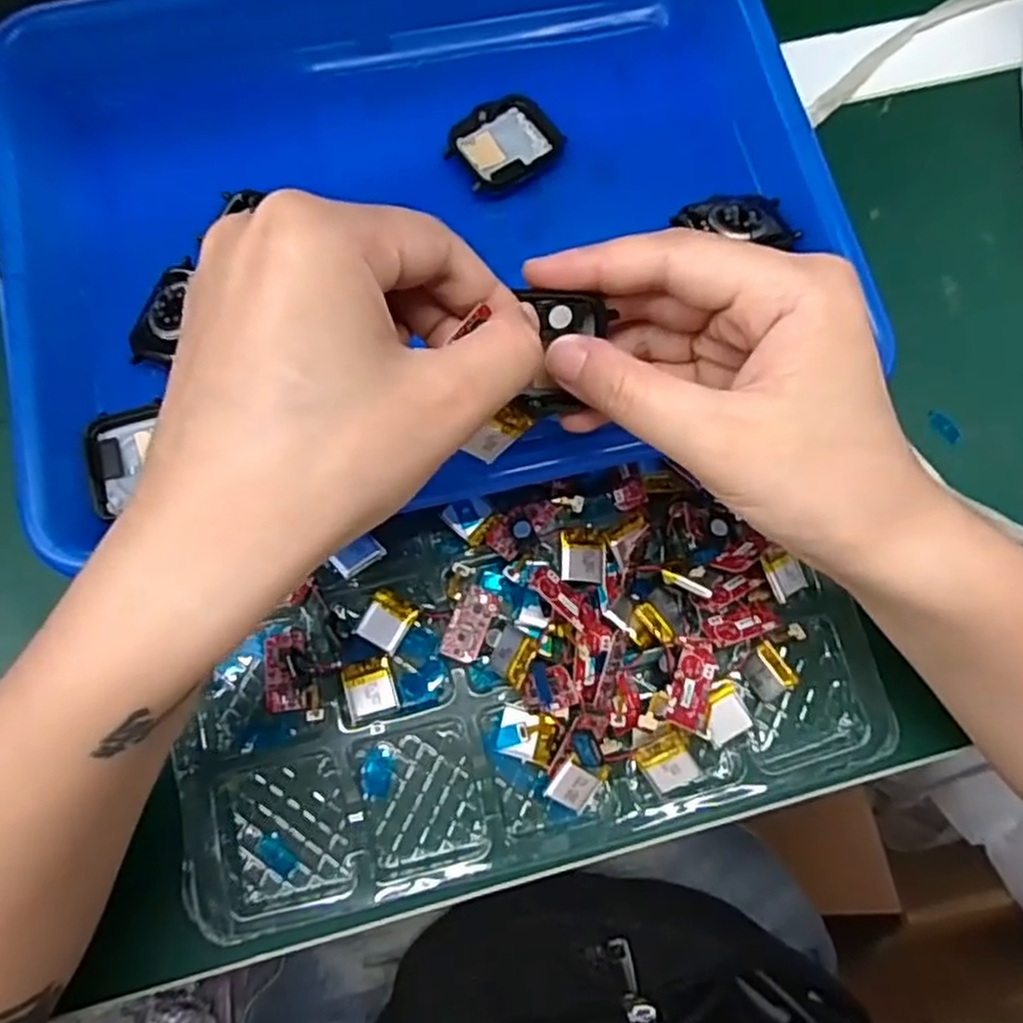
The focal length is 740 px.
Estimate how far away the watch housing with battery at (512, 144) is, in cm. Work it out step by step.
Endpoints: (473, 187), (552, 121)
Actual size ≈ 4.4 cm
Apparent size = √((552 - 473)² + (187 - 121)²) = 103 px
Depth = focal length × actual size / apparent size = 740 × 4.4 / 103 = 31.6 cm
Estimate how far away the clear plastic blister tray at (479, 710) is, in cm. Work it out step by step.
Endpoints: (177, 793), (848, 596)
Actual size ≈ 26.3 cm
Apparent size = √((848 - 177)² + (793 - 596)²) = 699 px
Depth = focal length × actual size / apparent size = 740 × 26.3 / 699 = 27.8 cm
